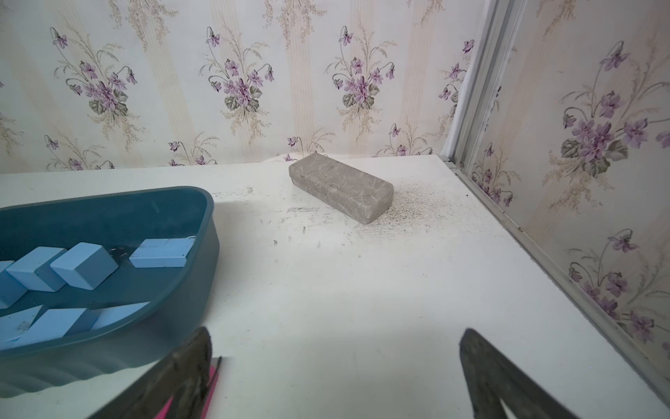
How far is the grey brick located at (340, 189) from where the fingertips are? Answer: 24.3 centimetres
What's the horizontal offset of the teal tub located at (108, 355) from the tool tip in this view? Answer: left 16.7 centimetres
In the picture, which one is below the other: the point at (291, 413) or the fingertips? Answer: the point at (291, 413)
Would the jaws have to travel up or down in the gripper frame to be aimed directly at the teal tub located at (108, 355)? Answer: down
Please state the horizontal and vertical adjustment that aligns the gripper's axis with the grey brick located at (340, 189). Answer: right 0.2 centimetres / down 3.6 centimetres
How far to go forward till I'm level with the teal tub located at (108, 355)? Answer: 4.4 centimetres
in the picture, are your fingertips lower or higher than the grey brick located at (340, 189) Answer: lower
